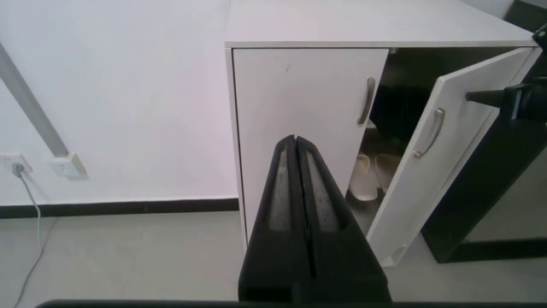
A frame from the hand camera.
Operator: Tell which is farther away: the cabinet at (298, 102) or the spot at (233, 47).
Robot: the cabinet at (298, 102)
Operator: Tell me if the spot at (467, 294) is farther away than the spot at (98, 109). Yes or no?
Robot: yes
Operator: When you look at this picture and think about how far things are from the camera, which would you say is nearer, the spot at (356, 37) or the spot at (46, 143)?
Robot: the spot at (356, 37)
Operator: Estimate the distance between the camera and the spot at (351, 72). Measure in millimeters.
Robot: 425 millimeters
